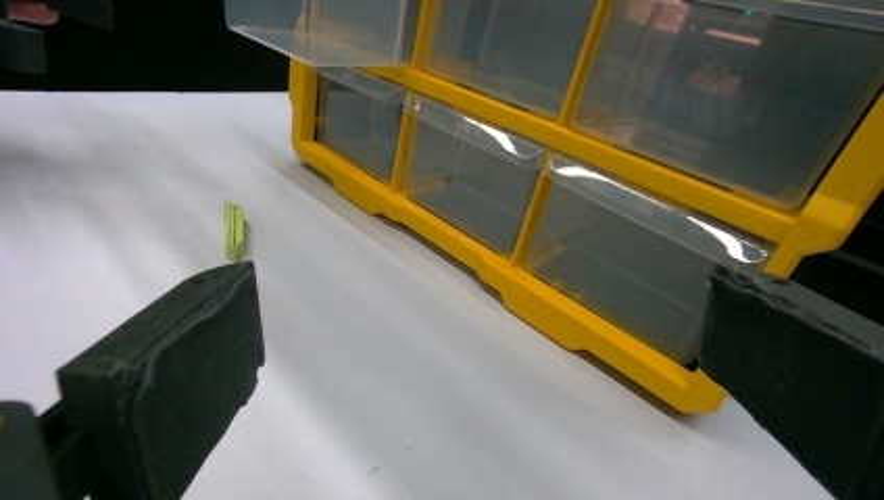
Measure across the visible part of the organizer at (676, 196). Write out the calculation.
Actual size ≈ 31.4 cm
Edges: (357, 206), (868, 206)
Apparent size = 868 - 357 = 511 px
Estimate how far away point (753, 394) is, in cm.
7.7
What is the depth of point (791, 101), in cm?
19.0
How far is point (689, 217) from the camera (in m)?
0.22
